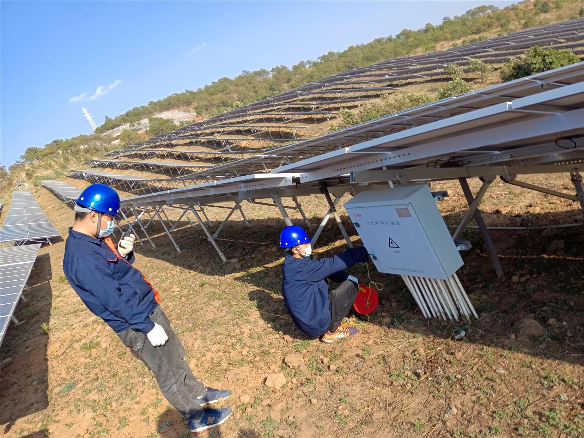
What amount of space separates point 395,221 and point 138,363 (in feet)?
13.7

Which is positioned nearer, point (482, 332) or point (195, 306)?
point (482, 332)

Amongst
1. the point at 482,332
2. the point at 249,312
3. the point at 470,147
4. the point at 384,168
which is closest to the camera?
the point at 470,147

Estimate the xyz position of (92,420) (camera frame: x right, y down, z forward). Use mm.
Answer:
(-2328, 2357, 4434)

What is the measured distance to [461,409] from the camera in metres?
2.87

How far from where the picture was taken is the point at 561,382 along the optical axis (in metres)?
2.76

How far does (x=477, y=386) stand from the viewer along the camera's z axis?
3.01m

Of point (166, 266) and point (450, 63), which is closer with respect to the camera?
point (166, 266)

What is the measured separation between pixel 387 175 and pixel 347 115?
1409 cm

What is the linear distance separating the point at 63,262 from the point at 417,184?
317cm

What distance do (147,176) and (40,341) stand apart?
53.3 feet

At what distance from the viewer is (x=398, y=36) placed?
167 ft

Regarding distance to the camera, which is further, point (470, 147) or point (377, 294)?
point (377, 294)

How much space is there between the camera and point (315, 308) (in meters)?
4.05

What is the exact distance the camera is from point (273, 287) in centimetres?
642

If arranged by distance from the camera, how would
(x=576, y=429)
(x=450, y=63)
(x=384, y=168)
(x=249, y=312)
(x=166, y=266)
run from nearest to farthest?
(x=576, y=429), (x=384, y=168), (x=249, y=312), (x=166, y=266), (x=450, y=63)

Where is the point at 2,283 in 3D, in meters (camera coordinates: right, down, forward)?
(-6.26, 1.38, 8.20)

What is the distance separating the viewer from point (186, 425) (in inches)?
154

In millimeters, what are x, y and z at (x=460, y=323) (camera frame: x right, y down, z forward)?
(1686, 1046, 3811)

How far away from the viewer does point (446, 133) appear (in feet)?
10.1

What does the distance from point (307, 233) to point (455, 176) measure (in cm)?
443

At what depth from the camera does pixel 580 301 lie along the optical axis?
353 cm

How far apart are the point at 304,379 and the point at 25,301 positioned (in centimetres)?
926
